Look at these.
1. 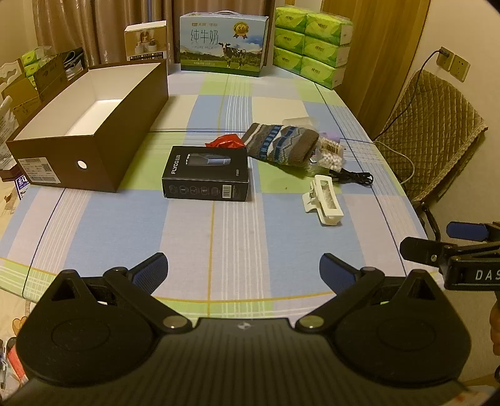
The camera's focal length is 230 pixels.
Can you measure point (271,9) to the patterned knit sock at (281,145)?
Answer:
roughly 138.7 cm
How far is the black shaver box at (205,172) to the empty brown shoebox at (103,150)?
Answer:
roughly 15.9 cm
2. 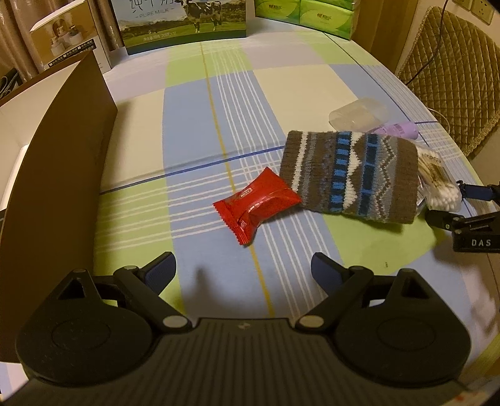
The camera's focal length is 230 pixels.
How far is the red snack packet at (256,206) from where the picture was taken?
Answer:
roughly 19.5 cm
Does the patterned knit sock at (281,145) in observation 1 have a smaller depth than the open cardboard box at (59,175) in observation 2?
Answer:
no
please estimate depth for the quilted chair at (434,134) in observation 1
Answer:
roughly 63.6 cm
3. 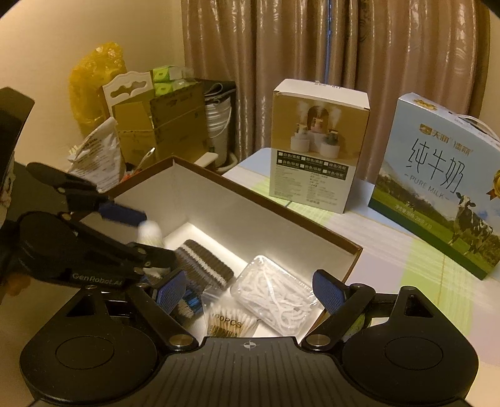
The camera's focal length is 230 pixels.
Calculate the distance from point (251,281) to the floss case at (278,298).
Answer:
roughly 3.4 cm
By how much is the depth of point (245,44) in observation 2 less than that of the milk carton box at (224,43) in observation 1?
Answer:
21.5 cm
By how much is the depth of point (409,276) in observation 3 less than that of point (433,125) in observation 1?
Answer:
36.9 cm
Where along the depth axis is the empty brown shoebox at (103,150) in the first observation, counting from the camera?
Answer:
roughly 29.0 cm
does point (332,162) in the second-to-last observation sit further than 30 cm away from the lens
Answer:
no
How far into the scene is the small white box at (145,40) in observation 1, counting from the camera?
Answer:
roughly 54.2 cm
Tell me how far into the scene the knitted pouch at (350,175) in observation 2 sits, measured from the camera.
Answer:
roughly 19.8 cm
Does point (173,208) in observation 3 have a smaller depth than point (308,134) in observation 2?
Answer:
no
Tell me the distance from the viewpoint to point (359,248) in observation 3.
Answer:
roughly 16.7 cm
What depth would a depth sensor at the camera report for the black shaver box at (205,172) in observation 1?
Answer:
roughly 33.2 cm
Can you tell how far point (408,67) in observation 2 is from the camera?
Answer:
roughly 60.0 cm
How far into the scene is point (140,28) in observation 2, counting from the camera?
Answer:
roughly 35.5 cm
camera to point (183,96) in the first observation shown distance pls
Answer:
roughly 57.4 cm
